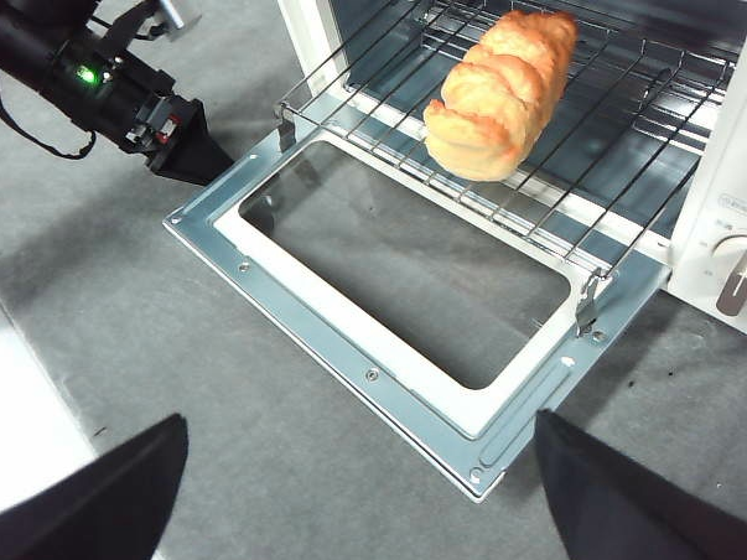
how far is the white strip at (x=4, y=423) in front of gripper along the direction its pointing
0.230 m
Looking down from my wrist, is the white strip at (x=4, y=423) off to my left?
yes
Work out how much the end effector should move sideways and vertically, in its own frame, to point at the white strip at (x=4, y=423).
0.249 m left, 0.153 m down
